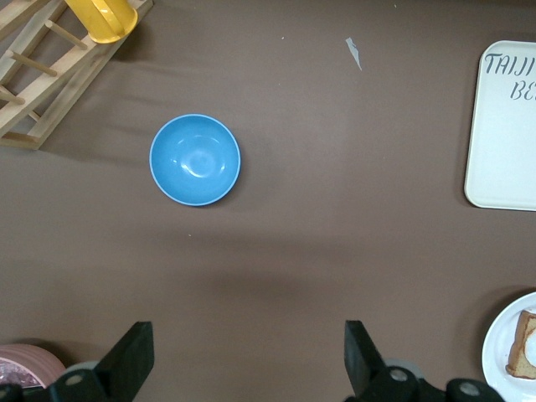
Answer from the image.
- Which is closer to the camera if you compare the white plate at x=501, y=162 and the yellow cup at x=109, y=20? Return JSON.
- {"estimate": "yellow cup"}
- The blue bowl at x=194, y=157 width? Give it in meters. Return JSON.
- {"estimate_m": 0.133}
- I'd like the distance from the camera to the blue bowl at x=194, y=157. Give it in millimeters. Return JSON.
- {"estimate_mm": 512}
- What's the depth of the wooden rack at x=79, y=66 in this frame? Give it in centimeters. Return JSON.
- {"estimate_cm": 46.2}
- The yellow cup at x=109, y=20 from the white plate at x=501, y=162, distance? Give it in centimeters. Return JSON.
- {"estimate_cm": 62.0}
